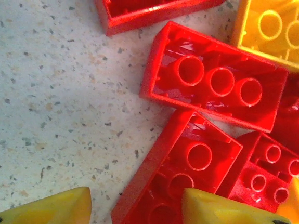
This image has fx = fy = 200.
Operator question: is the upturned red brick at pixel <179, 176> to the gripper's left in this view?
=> no
